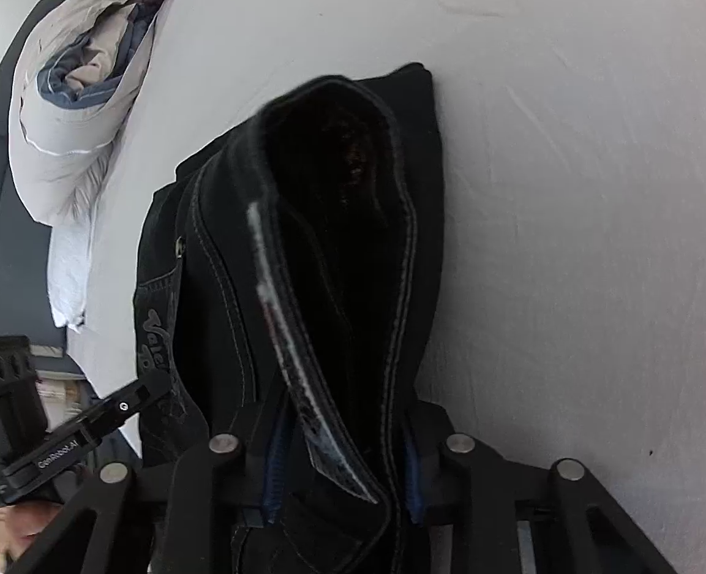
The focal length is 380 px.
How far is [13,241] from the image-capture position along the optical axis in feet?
3.338

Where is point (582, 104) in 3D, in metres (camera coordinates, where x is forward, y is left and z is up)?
(0.084, -0.065, 0.051)

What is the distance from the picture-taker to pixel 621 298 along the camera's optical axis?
7.8 cm

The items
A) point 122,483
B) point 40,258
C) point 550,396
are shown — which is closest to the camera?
point 122,483

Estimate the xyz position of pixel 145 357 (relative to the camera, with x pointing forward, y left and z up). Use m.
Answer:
(0.232, 0.143, -0.050)

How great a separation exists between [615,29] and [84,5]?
121.7 cm

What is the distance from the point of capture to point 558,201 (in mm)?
91

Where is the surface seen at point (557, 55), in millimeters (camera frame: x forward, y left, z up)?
(88, -64, 70)

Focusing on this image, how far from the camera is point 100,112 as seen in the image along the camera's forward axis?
58.0 centimetres

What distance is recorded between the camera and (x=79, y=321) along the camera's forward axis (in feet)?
2.749

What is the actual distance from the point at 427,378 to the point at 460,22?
0.425ft

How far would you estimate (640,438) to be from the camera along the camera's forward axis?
6.8 centimetres

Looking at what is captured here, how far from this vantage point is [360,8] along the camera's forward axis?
6.05 inches

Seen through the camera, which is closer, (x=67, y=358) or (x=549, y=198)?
(x=549, y=198)

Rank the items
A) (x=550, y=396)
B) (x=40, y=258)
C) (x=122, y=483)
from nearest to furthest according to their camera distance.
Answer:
(x=122, y=483) → (x=550, y=396) → (x=40, y=258)

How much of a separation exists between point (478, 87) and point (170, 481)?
14.3cm

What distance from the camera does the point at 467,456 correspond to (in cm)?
7.5

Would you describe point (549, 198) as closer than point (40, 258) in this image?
Yes

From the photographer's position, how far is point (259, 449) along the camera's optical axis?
7.9 centimetres

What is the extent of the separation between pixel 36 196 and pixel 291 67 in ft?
2.698

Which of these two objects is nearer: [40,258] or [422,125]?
[422,125]

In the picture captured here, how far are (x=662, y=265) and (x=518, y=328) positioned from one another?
4.4 cm
